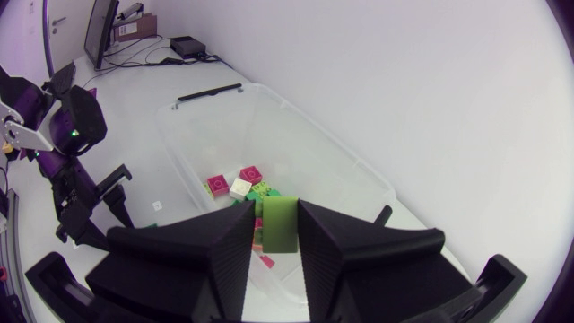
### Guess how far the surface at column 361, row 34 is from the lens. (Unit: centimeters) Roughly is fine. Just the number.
40

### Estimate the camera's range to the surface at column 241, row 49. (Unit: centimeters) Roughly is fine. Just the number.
72

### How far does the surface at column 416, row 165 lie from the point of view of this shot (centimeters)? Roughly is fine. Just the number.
41

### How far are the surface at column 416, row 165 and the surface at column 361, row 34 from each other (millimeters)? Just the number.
342

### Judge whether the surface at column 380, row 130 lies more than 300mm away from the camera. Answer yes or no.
yes

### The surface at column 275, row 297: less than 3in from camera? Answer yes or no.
no

